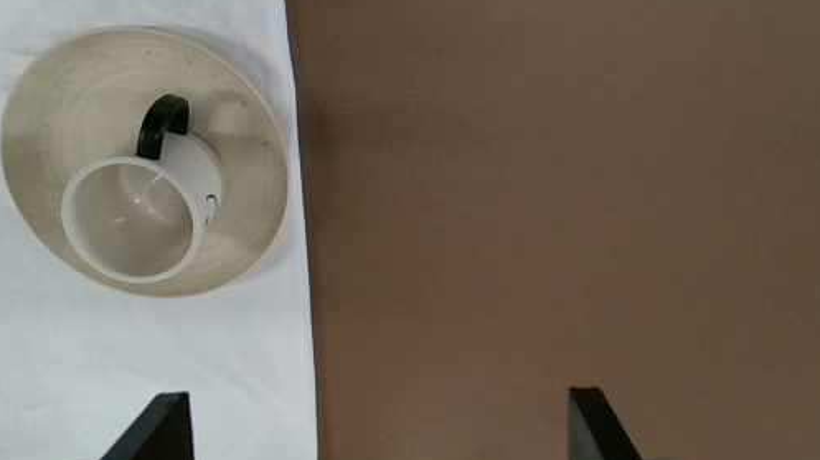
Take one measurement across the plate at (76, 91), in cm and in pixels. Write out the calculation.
Actual size: about 22.6 cm
Edge pixels: (2, 162), (286, 162)
Size in the image = 286 - 2 = 284 px
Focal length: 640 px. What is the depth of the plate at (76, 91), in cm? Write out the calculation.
Distance = focal length * actual size / size in the image = 640 * 22.6 / 284 = 50.9 cm
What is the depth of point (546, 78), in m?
0.505
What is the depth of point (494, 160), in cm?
52.8
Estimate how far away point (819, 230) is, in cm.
55.0
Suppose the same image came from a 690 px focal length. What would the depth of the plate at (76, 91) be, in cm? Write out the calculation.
Distance = focal length * actual size / size in the image = 690 * 22.6 / 284 = 54.9 cm
